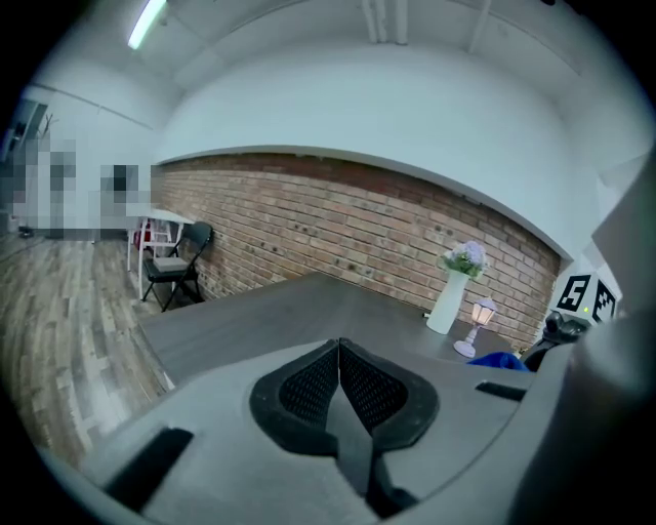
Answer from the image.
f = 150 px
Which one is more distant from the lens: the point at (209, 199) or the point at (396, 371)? The point at (209, 199) is the more distant one.
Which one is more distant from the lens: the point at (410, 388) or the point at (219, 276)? The point at (219, 276) is the more distant one.
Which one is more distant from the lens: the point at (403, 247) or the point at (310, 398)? The point at (403, 247) is the more distant one.
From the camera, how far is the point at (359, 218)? It's 82.8cm away.
